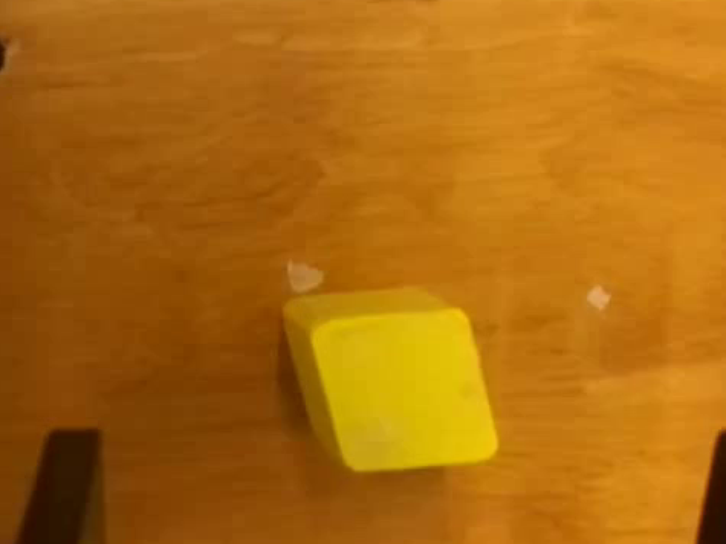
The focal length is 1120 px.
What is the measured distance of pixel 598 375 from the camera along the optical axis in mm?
283

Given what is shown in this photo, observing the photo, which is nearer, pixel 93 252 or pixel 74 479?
pixel 74 479

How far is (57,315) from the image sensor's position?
0.250m

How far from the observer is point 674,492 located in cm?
29.0

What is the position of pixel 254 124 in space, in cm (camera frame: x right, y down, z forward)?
(-2.5, -3.3, 26.0)

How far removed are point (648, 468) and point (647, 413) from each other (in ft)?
0.046

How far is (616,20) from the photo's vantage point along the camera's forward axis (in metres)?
0.279

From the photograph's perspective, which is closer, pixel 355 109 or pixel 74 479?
pixel 74 479

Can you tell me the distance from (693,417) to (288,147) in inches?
4.78

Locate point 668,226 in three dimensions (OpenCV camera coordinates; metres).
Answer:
(0.073, -0.010, 0.286)

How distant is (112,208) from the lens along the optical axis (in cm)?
25.2

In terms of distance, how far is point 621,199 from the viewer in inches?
11.12

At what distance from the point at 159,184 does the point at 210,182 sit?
0.012m

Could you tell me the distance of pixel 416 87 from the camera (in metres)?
0.270

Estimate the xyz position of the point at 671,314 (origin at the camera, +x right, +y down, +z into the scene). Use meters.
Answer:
(0.074, 0.011, 0.287)

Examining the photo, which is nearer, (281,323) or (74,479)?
(74,479)

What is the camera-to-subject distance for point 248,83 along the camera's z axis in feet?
0.850

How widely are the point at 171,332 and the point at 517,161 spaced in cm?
9.1

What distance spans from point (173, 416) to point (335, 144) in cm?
7.4

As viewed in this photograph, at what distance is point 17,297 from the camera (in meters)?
0.248
